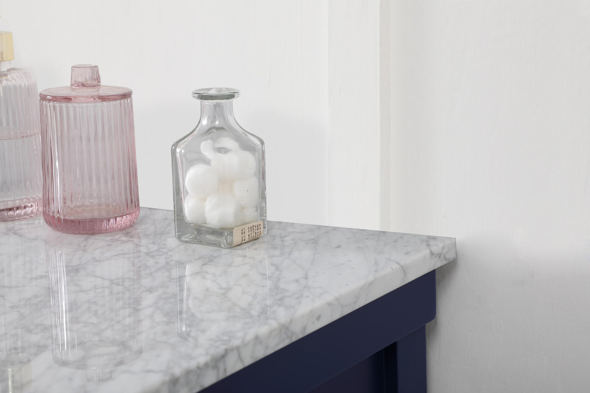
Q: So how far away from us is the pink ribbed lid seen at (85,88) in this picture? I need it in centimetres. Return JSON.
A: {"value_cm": 90.8}
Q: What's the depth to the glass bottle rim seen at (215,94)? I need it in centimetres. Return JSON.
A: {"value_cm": 83.8}
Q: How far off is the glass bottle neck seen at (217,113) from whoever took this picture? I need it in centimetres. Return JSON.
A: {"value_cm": 85.3}
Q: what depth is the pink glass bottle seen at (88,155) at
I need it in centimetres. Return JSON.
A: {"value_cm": 90.0}
